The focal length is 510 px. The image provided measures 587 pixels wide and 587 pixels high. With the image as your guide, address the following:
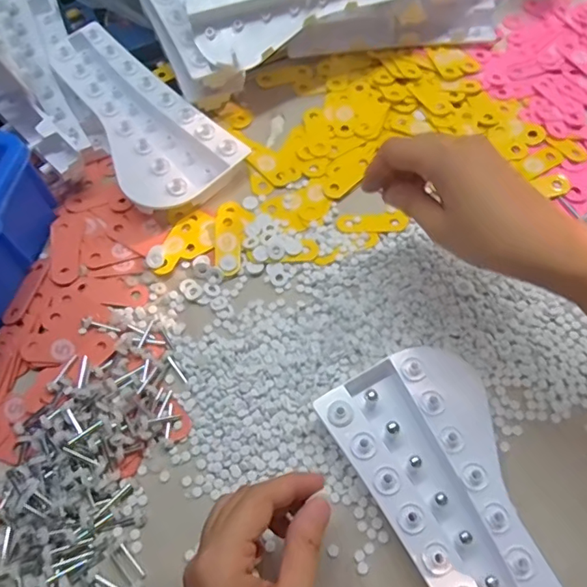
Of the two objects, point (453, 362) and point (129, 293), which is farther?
point (129, 293)

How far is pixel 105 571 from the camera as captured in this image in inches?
14.04

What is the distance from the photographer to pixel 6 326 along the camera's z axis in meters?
0.429

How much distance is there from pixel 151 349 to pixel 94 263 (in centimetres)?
10.4

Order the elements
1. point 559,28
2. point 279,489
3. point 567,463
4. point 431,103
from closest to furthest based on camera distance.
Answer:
point 279,489 → point 567,463 → point 431,103 → point 559,28

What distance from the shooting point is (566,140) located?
510 millimetres

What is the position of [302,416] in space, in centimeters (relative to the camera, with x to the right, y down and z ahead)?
(0.7, 9.5, 39.7)

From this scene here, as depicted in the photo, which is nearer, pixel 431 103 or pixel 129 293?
pixel 129 293

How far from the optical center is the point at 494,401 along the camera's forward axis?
1.298 feet

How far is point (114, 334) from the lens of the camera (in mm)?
432

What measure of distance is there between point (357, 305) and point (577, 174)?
25.6 cm

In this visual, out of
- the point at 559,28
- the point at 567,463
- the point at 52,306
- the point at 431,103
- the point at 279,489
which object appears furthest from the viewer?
the point at 559,28

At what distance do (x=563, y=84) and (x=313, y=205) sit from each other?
0.309m

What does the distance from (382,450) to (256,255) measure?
0.202 m

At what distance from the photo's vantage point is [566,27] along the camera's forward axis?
593mm

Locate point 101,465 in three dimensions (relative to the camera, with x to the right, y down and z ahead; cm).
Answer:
(-14.1, 12.6, 37.5)

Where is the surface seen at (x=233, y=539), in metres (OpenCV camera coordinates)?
(-0.031, 0.128, 0.266)

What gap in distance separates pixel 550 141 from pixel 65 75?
1.587 feet

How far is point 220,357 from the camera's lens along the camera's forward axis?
1.379 ft

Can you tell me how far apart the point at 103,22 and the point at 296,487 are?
58.3cm

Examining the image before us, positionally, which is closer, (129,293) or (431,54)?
(129,293)

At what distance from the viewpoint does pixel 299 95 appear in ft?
1.827

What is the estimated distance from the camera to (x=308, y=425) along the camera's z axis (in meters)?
0.394
